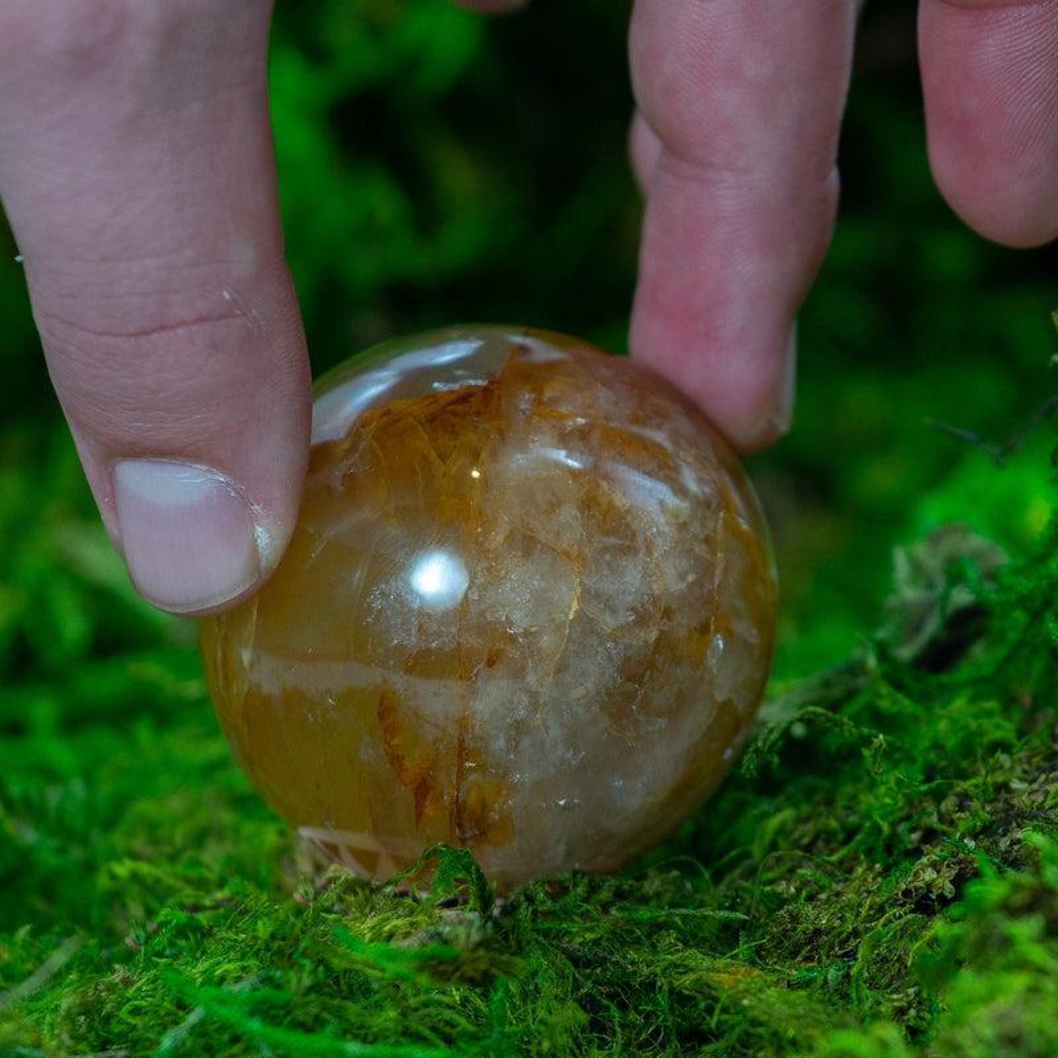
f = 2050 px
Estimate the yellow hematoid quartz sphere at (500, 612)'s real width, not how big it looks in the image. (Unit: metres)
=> 0.056 metres.
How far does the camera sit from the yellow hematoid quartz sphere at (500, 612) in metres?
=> 0.195 metres.
